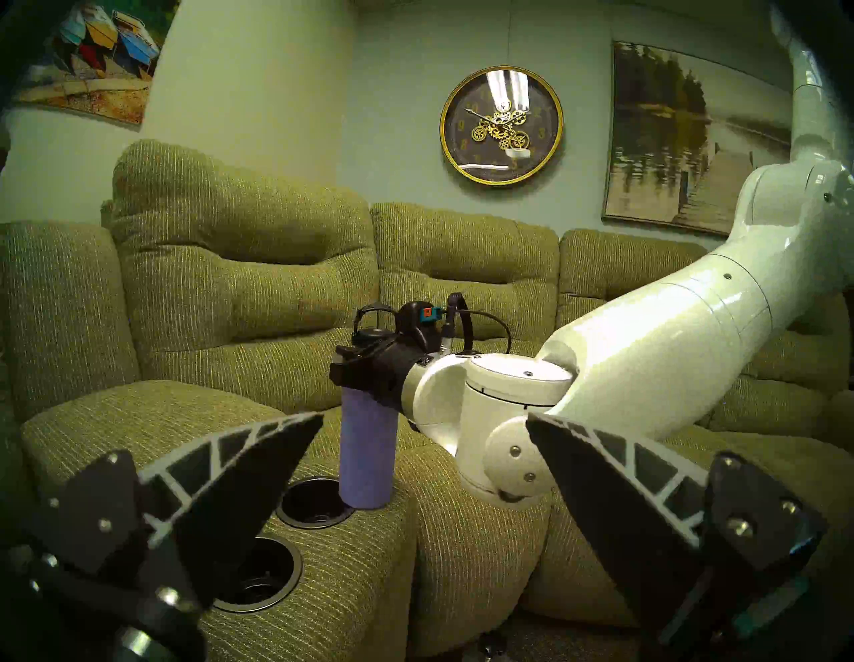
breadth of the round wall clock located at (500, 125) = 59.1 centimetres.
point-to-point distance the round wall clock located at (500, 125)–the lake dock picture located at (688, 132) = 88.9 centimetres.
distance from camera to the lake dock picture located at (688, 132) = 123.1 centimetres.
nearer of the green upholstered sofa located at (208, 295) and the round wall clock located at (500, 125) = The green upholstered sofa.
